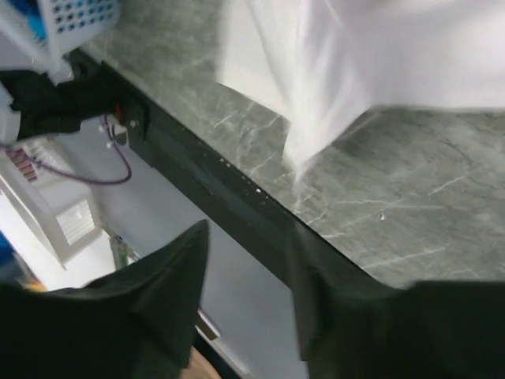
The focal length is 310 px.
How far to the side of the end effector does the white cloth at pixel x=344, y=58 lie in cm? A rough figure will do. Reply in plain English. Something like 7 centimetres right.
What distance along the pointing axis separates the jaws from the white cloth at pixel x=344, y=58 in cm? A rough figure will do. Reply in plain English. 15 centimetres more.
